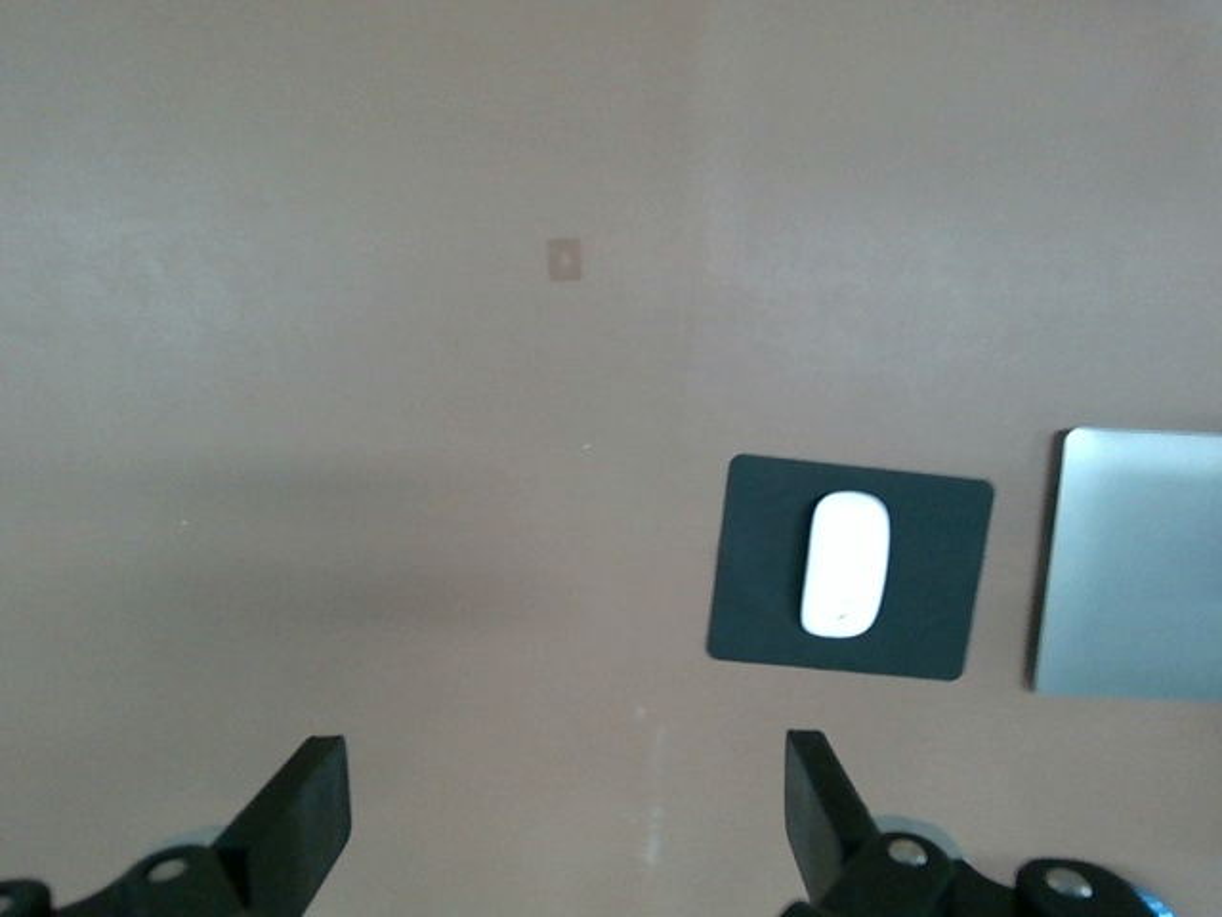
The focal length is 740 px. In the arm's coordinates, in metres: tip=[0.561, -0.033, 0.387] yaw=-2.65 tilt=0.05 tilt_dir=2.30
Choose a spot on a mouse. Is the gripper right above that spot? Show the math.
Mouse: pixel (850, 520)
Going straight down, the gripper lands at: (597, 479)
Offset right in the image ≈ 0.187 m
Offset up in the image ≈ -0.032 m
Image right, in the arm's axes = (cos(yaw), sin(yaw)) = (cos(-2.65), sin(-2.65)) = (-0.882, -0.472)
Image up, in the arm's axes = (-sin(yaw), cos(yaw)) = (0.472, -0.882)
Move = offset right × image right + offset up × image up = 0.187 × (-0.882, -0.472) + (-0.032) × (0.472, -0.882) = (-0.180, -0.060) m
New position = tip + move = (0.561, -0.033) + (-0.180, -0.060) = (0.381, -0.093) m
Distance to move = √((-0.180)² + (-0.060)²) = 0.190 m
Lined up (within 0.02 m)? 0.190 ≥ 0.02, so no
